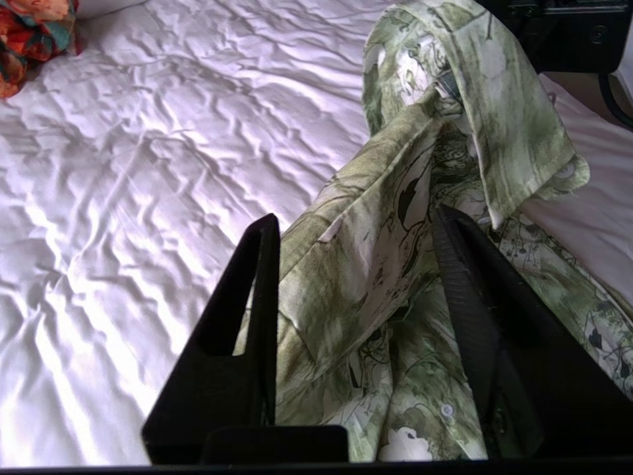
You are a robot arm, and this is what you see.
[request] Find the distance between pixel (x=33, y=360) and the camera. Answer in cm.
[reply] 48.0 cm
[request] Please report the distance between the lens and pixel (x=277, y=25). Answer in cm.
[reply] 80.5 cm
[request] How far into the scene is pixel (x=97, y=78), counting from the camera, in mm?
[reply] 736 mm
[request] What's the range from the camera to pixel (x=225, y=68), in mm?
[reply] 755 mm
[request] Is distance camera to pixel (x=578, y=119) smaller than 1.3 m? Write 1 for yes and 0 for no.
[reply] 1
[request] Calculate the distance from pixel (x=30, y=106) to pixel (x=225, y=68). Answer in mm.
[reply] 323 mm
